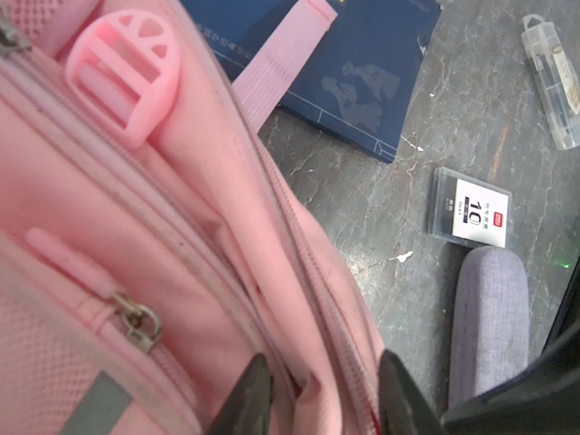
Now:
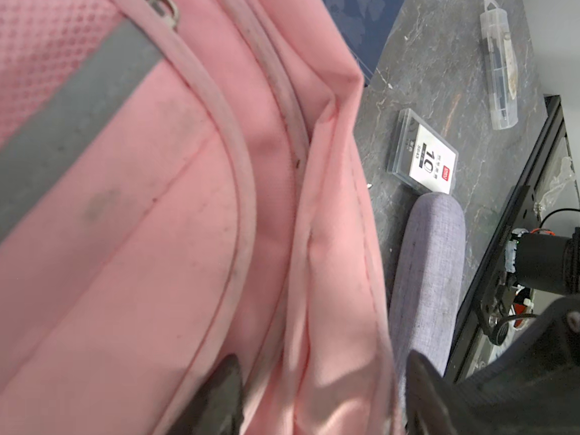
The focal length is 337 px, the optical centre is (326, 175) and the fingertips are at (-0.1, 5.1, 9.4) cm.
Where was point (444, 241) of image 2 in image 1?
[498, 302]
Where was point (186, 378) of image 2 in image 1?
out of view
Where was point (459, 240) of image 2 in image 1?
[518, 296]
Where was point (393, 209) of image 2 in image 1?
[442, 269]
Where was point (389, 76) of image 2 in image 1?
[418, 139]
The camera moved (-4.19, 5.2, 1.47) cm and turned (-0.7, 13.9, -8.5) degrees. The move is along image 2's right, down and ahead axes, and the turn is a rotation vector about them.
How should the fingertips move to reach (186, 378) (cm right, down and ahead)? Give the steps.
In image 1: out of view, so can't triangulate
Estimated depth ≈ 8.6 cm
Right of the camera ≈ -3.6 cm
Down from the camera ≈ 4.8 cm
Offset = (right, down, depth) - fingertips = (-3.6, 4.8, 8.6) - (-0.1, 5.1, 9.4) = (-3.5, -0.3, -0.8) cm
Would closing now pinch that exact spot? maybe
